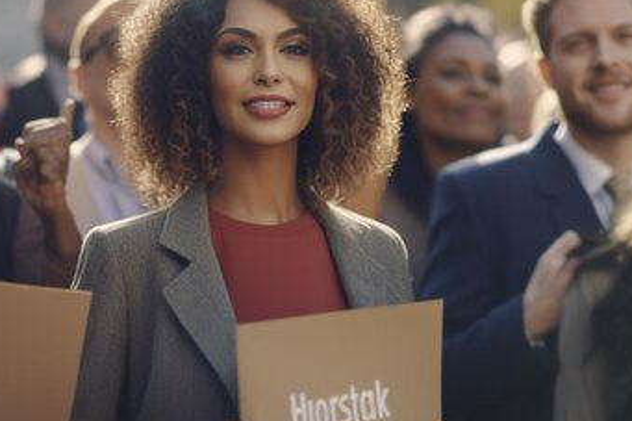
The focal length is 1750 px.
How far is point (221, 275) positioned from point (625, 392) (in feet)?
4.45

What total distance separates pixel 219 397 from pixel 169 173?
1.75 feet

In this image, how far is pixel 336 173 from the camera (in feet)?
12.5

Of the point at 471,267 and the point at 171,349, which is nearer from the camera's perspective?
the point at 171,349

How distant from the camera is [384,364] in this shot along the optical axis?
3.38 meters

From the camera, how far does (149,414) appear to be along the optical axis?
3375 mm

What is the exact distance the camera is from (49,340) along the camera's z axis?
332 centimetres

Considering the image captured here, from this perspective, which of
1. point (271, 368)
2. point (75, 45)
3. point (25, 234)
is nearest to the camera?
point (271, 368)

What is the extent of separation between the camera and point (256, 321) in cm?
331

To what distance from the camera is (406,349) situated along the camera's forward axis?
3.41 m

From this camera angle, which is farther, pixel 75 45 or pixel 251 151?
pixel 75 45

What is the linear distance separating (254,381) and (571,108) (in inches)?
85.6

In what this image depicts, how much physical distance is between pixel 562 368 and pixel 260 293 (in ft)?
4.07

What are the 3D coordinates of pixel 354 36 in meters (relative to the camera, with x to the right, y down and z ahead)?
(0.08, -0.37, 3.76)

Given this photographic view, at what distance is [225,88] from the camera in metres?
3.57

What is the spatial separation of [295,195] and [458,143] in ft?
7.58

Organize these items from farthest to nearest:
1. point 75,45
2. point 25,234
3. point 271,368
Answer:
point 75,45
point 25,234
point 271,368

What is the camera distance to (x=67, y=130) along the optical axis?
428 centimetres

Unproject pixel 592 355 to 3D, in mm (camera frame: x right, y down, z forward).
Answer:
(697, 365, 4446)

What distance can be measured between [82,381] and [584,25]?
230 cm

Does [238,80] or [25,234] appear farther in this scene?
[25,234]

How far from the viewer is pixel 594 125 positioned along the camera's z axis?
505cm

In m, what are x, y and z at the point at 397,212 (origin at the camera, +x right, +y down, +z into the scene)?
(0.26, 0.01, 5.63)
